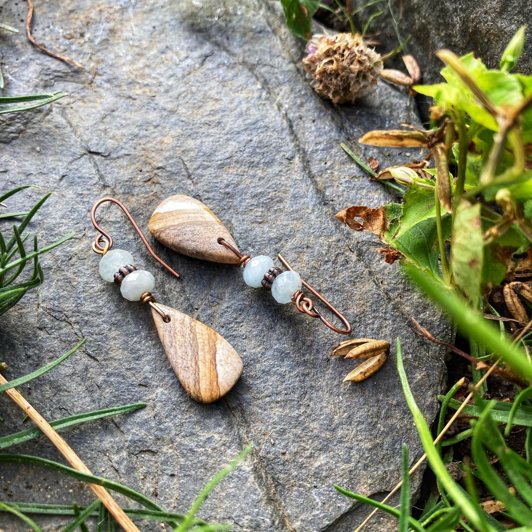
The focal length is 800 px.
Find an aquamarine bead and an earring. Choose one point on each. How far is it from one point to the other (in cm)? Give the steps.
Aquamarine bead: at (113, 263), depth ≈ 19.4 cm
Earring: at (172, 325), depth ≈ 18.8 cm
Offset across the image ≈ 2.1 cm
Depth offset = 19.4 − 18.8 = 0.6 cm
Distance = √(offset across the image² + depth offset²) = √(2.1² + 0.6²) = 2.2 cm
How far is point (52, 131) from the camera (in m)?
0.213
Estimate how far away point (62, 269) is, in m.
0.197
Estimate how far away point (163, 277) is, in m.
0.200
